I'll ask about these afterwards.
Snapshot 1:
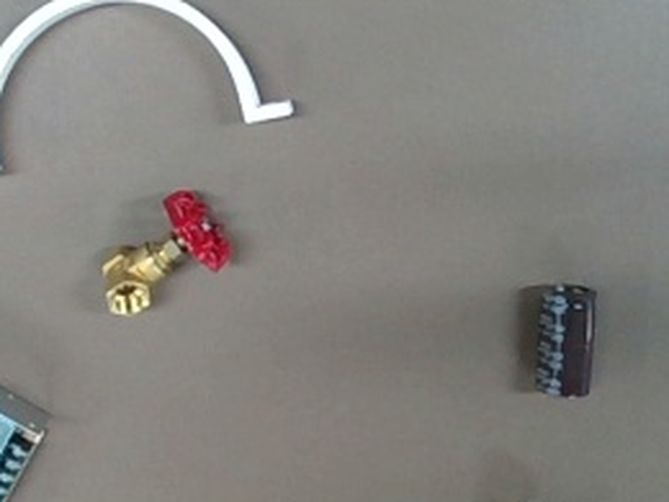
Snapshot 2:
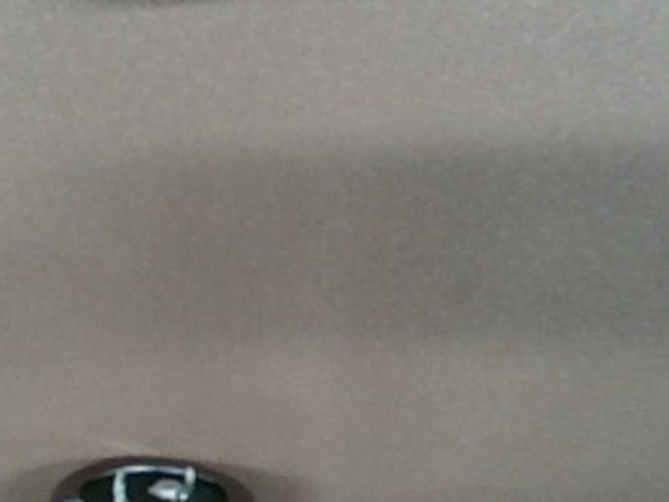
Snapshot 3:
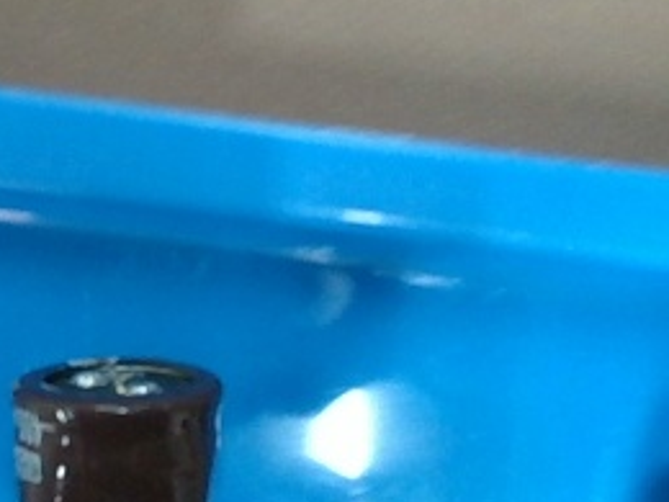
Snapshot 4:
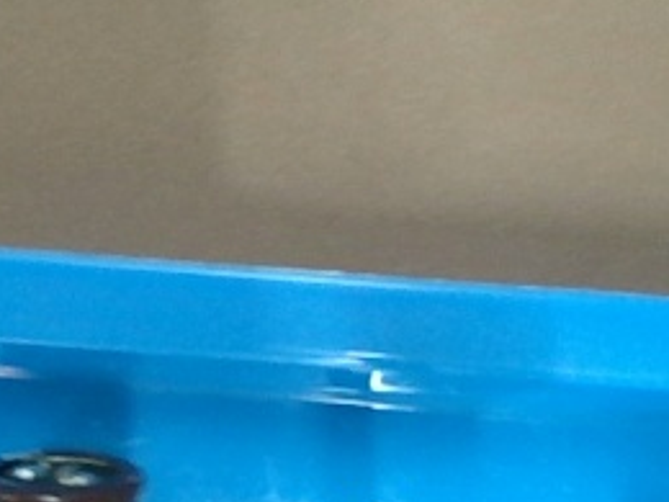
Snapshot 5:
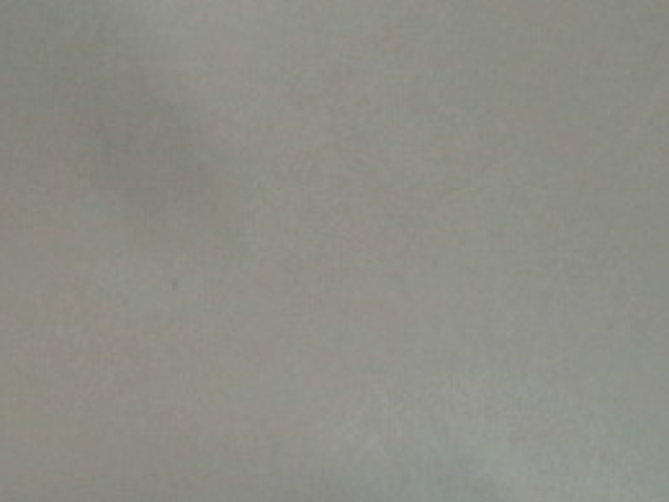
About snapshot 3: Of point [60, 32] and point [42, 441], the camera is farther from point [60, 32].
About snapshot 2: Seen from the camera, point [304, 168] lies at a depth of 15.2 cm.
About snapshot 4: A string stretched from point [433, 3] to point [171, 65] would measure 4.9 cm.
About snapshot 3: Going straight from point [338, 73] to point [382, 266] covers 3.5 cm.
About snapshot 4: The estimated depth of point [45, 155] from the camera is 17.7 cm.
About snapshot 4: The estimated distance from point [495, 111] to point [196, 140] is 5.5 cm.
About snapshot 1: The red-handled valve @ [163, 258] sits 56.2 cm from the camera.
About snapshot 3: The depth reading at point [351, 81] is 17.8 cm.
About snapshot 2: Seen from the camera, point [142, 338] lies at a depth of 15.2 cm.
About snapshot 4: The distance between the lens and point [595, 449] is 19.0 cm.
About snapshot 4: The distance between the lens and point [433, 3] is 18.6 cm.
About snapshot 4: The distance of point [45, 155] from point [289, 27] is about 5.0 cm.
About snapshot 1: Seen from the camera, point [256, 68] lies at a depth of 57.8 cm.
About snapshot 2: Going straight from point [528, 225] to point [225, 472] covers 6.1 cm.
